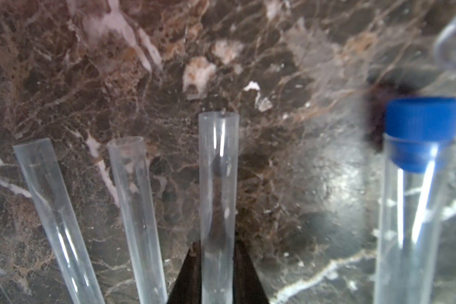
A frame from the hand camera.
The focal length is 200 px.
The horizontal offset in the image from the tool tip to the blue stopper at <421, 119> is 5.9 cm to the right.
